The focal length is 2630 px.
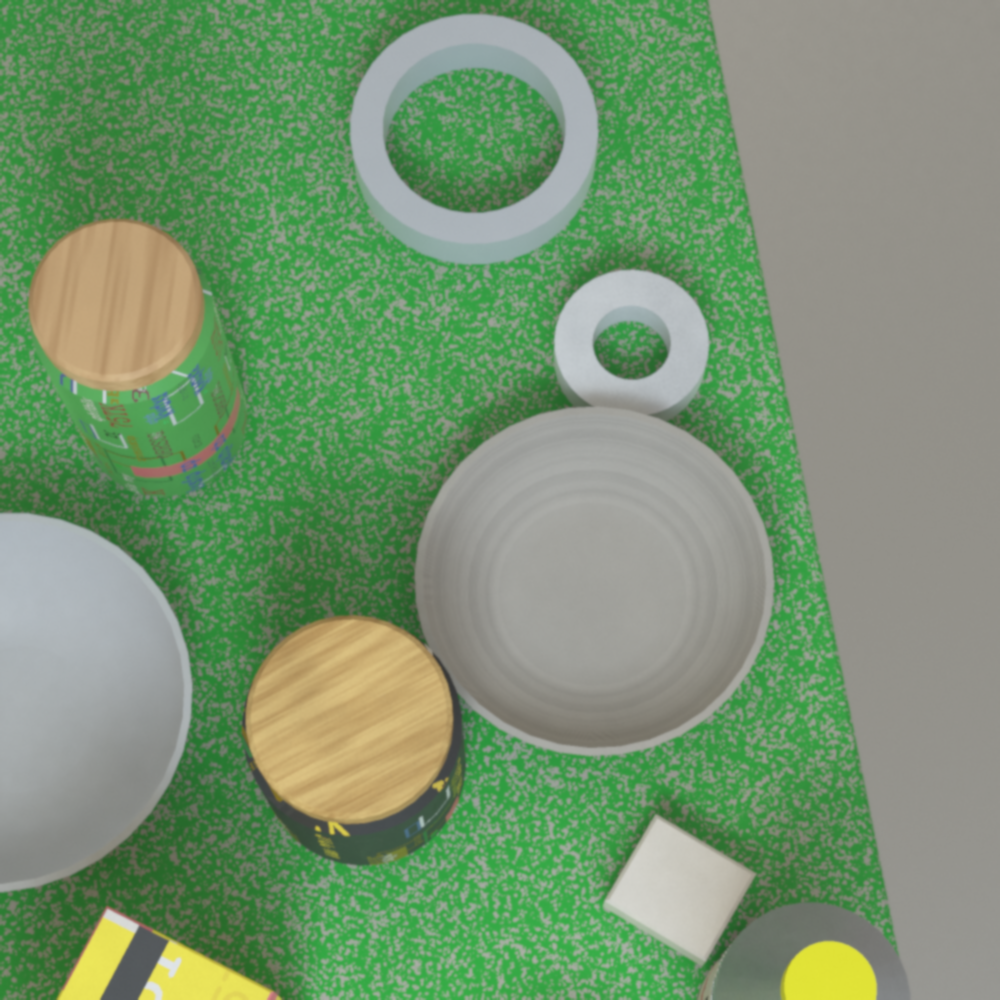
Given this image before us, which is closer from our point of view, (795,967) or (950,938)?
(795,967)

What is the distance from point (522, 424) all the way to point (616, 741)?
0.434 feet

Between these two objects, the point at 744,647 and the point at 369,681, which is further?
the point at 744,647

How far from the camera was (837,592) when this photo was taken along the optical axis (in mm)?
1740

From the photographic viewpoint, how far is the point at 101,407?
95.3 centimetres

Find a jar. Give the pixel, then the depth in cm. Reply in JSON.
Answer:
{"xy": [356, 739], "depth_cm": 93.7}

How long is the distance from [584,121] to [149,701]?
298mm

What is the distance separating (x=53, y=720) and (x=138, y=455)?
117 mm

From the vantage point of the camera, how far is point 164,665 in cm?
102.8

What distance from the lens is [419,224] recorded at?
1.08m

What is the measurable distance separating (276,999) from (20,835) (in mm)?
188

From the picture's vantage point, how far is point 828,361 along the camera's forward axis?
178.3 cm

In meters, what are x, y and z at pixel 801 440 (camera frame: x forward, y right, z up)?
(1.768, 0.203, 0.040)

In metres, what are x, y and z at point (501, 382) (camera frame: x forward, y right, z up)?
(1.086, 0.001, 0.049)

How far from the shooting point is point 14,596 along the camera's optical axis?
105.1 cm

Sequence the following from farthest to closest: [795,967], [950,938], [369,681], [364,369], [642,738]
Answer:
[950,938]
[364,369]
[642,738]
[369,681]
[795,967]

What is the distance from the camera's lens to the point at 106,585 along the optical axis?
1.04 meters

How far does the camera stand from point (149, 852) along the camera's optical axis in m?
1.03
